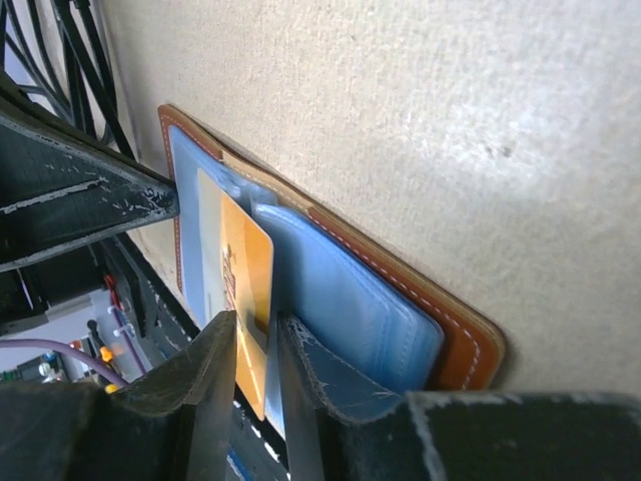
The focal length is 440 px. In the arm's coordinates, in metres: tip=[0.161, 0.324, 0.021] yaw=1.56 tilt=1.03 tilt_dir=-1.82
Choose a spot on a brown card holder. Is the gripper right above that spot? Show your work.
Brown card holder: at (473, 346)
Spot straight below the gripper: (259, 321)
Gap right in the image ≈ 0.064 m
Gap up in the image ≈ 0.041 m (measured parallel to the ground, though from here the point appears below the landing spot)
Image right, in the arm's axes = (cos(yaw), sin(yaw)) = (cos(1.56), sin(1.56)) = (0.011, 1.000)
Image up, in the arm's axes = (-sin(yaw), cos(yaw)) = (-1.000, 0.011)
Move = gap right · image right + gap up · image up = 0.064 · (0.011, 1.000) + 0.041 · (-1.000, 0.011) = (-0.040, 0.064) m
New position = tip + move = (0.161, 0.324) + (-0.040, 0.064) = (0.121, 0.388) m
Distance to move = √((-0.040)² + 0.064²) = 0.075 m
Lined up (within 0.02 m)? 0.075 ≥ 0.02, so no
